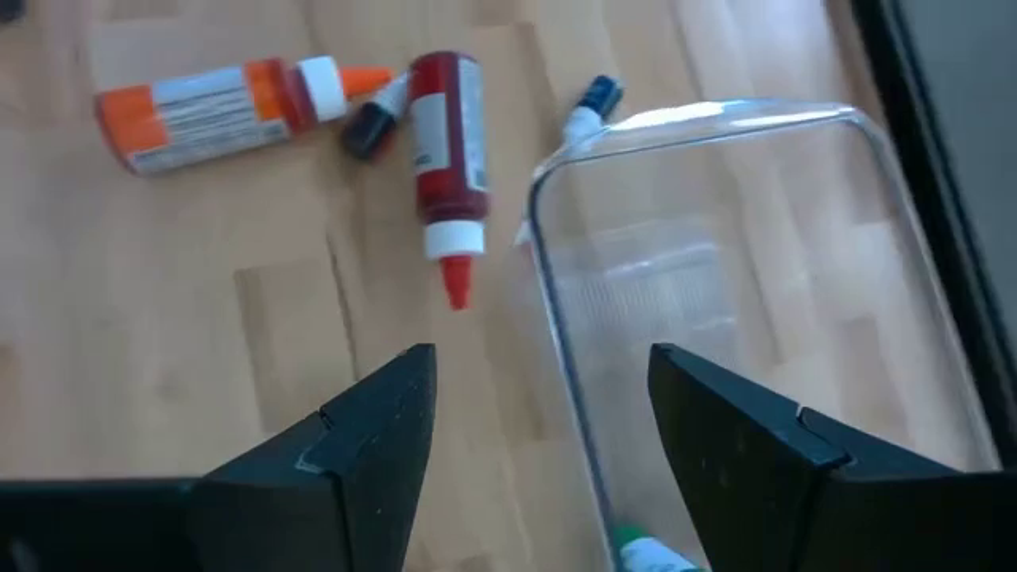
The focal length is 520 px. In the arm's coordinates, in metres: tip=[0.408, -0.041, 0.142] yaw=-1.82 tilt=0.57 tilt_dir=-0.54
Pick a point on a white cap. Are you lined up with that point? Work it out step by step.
White cap: at (453, 237)
Spot straight below the gripper: (475, 380)
Gap right in the image ≈ -0.013 m
Gap up in the image ≈ 0.064 m
Image right, in the arm's axes = (cos(yaw), sin(yaw)) = (cos(-1.82), sin(-1.82)) = (-0.247, -0.969)
Image up, in the arm's axes = (-sin(yaw), cos(yaw)) = (0.969, -0.247)
Move = gap right · image right + gap up · image up = -0.013 · (-0.247, -0.969) + 0.064 · (0.969, -0.247) = (0.065, -0.003) m
New position = tip + move = (0.408, -0.041) + (0.065, -0.003) = (0.473, -0.044) m
Distance to move = √(0.065² + (-0.003)²) = 0.065 m
Lined up (within 0.02 m)? 0.065 ≥ 0.02, so no
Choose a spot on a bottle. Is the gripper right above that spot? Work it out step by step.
Bottle: at (178, 121)
Spot straight below the gripper: (475, 380)
Gap right in the image ≈ -0.127 m
Gap up in the image ≈ 0.103 m
Image right, in the arm's axes = (cos(yaw), sin(yaw)) = (cos(-1.82), sin(-1.82)) = (-0.247, -0.969)
Image up, in the arm's axes = (-sin(yaw), cos(yaw)) = (0.969, -0.247)
Move = gap right · image right + gap up · image up = -0.127 · (-0.247, -0.969) + 0.103 · (0.969, -0.247) = (0.131, 0.098) m
New position = tip + move = (0.408, -0.041) + (0.131, 0.098) = (0.539, 0.057) m
Distance to move = √(0.131² + 0.098²) = 0.164 m
Lined up (within 0.02 m)? 0.164 ≥ 0.02, so no
